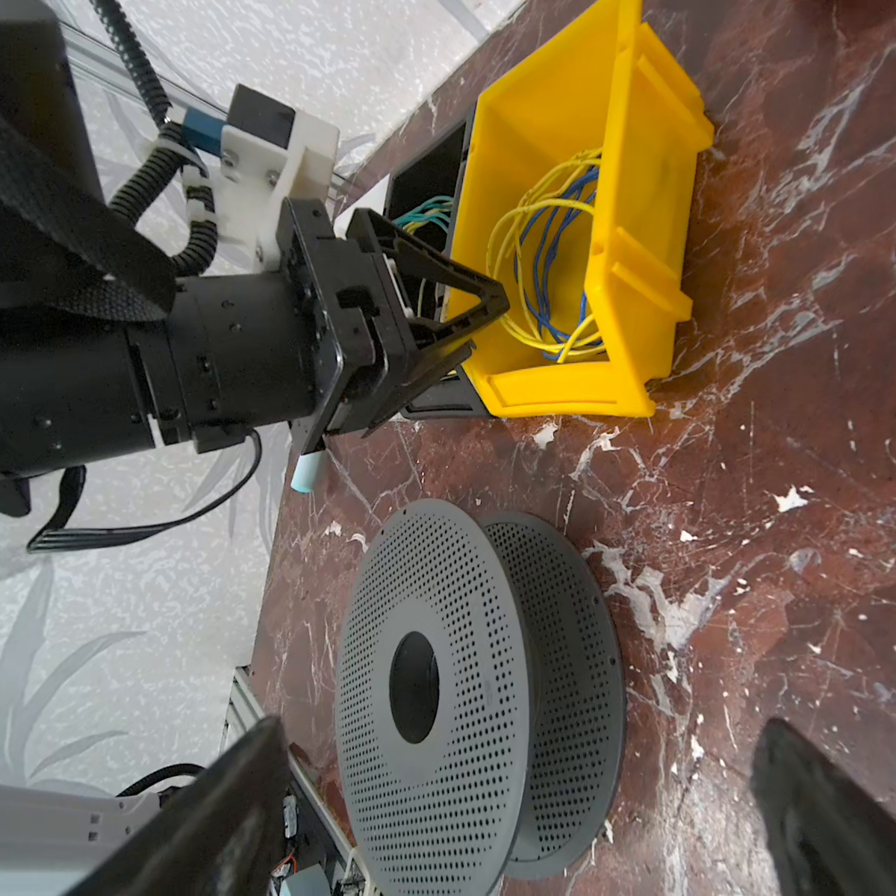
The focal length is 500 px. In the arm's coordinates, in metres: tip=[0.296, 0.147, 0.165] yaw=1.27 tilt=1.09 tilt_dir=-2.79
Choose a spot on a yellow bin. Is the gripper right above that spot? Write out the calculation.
Yellow bin: pixel (625, 101)
Where the gripper would land: (821, 678)
Offset right in the image ~ -0.009 m
Offset up in the image ~ 0.218 m
Image right, in the arm's axes = (cos(yaw), sin(yaw)) = (cos(1.27), sin(1.27)) = (0.296, 0.955)
Image up, in the arm's axes = (-sin(yaw), cos(yaw)) = (-0.955, 0.296)
Move = offset right * image right + offset up * image up = -0.009 * (0.296, 0.955) + 0.218 * (-0.955, 0.296) = (-0.211, 0.056) m
Goal = tip + move = (0.296, 0.147) + (-0.211, 0.056) = (0.085, 0.203) m
Length of the move = sqrt((-0.211)**2 + 0.056**2) = 0.218 m
Lined up (within 0.02 m)? 0.218 >= 0.02, so no
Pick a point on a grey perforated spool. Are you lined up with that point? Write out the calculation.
Grey perforated spool: pixel (481, 676)
Where the gripper would land: (821, 678)
Offset right in the image ~ -0.125 m
Offset up in the image ~ -0.002 m
Image right, in the arm's axes = (cos(yaw), sin(yaw)) = (cos(1.27), sin(1.27)) = (0.296, 0.955)
Image up, in the arm's axes = (-sin(yaw), cos(yaw)) = (-0.955, 0.296)
Move = offset right * image right + offset up * image up = -0.125 * (0.296, 0.955) + (-0.002) * (-0.955, 0.296) = (-0.035, -0.120) m
Goal = tip + move = (0.296, 0.147) + (-0.035, -0.120) = (0.261, 0.027) m
Length of the move = sqrt((-0.035)**2 + (-0.120)**2) = 0.125 m
Lined up (within 0.02 m)? 0.125 >= 0.02, so no
